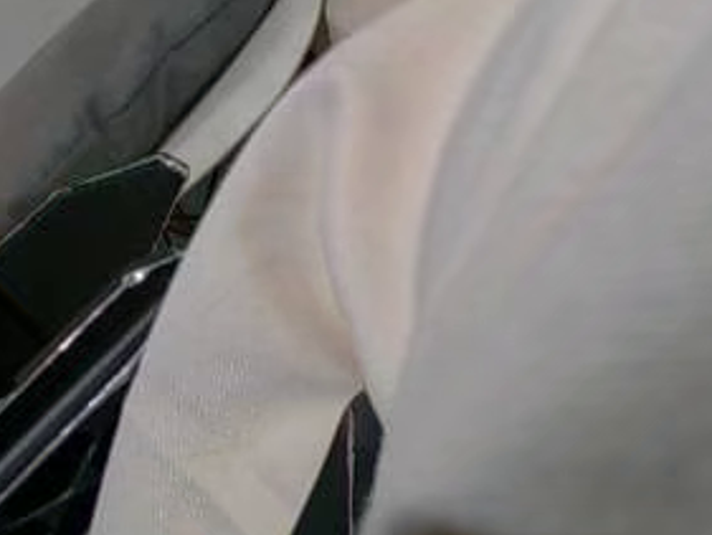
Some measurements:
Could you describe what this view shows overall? It is a blurry close-up dominated by pale, off-white material with soft folds or curves. On the left are dark, glossy angular parts with shiny edges, and a grey surface is in the upper left corner. It is hard to tell exactly what the objects are.
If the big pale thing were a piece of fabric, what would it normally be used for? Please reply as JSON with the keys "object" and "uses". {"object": "fabric", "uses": ["making clothing", "covering furniture"]}
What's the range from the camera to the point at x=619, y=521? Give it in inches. roughly 2.6 in
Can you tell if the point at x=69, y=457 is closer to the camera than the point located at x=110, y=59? yes
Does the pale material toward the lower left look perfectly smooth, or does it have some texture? It has a fine, slightly grainy or wrinkled texture there.
